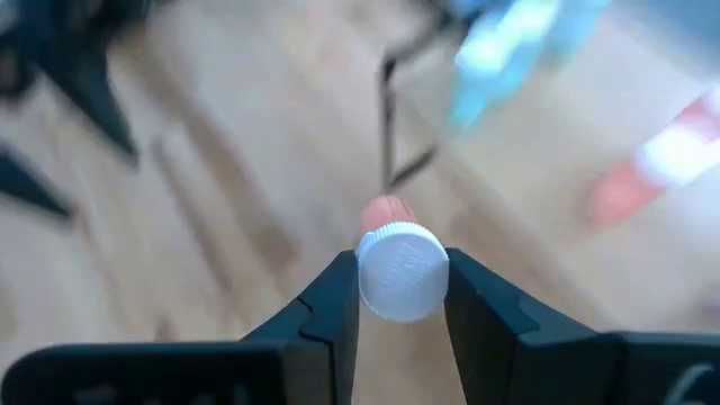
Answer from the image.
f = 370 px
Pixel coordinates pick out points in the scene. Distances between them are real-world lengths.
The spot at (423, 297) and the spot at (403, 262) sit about 0.011 m from each other.
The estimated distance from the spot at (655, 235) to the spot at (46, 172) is 0.659 m.
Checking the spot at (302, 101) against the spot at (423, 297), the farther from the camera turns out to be the spot at (302, 101).
